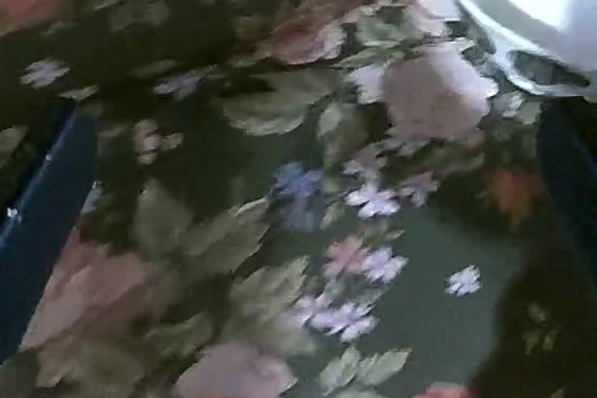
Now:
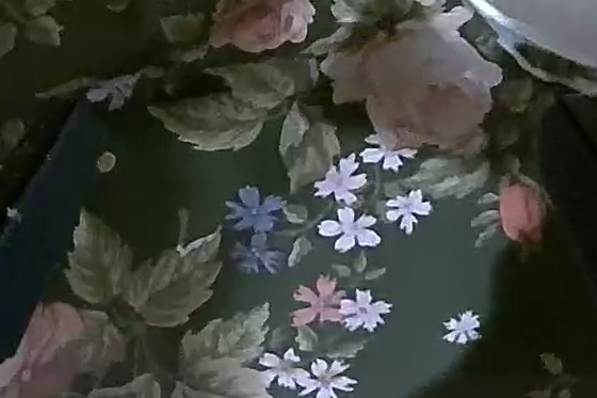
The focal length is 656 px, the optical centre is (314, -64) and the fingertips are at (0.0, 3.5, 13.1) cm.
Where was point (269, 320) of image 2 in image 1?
[306, 270]
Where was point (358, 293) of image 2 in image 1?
[379, 251]
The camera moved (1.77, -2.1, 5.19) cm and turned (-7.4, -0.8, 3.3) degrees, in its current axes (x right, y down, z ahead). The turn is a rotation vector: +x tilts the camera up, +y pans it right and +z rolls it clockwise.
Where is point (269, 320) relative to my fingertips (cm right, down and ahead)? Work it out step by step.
In image 1: (306, 270)
Lens distortion: too large to triangulate
Depth by eye ≈ 15.6 cm
Right of the camera ≈ -1.2 cm
Down from the camera ≈ 10.4 cm
Offset = (right, down, depth) − fingertips = (-1.2, 10.4, 15.6) − (0.0, 3.5, 13.1) = (-1.2, 6.9, 2.5) cm
Between the fingers? no
